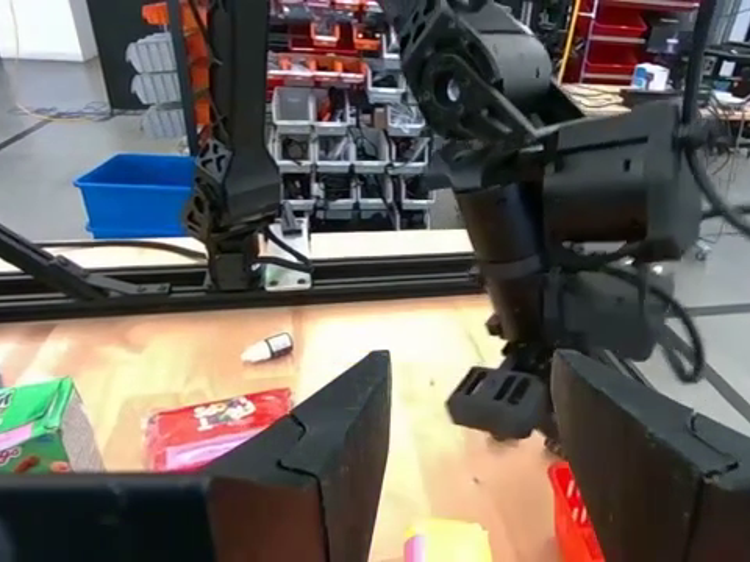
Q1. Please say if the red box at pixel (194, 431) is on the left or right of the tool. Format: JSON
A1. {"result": "left"}

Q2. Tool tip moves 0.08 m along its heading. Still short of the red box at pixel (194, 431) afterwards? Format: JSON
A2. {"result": true}

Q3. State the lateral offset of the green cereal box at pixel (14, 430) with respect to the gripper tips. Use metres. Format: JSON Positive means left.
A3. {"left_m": 0.212}

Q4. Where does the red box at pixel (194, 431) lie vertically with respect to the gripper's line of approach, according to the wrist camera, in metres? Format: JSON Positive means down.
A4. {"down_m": 0.099}

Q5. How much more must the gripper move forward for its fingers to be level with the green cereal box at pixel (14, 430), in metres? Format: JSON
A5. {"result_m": 0.110}

